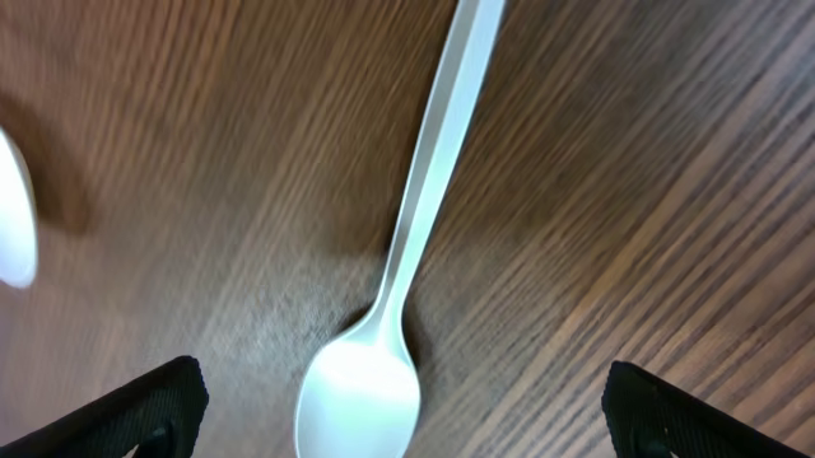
Input: How far left or right, up or down, and forward or back must the fingertips move to reach the white spoon at (358, 406)? No need to be exact. Reply in plain English.
Output: 15 millimeters to the left, 38 millimeters down and 26 millimeters forward, gripper frame.
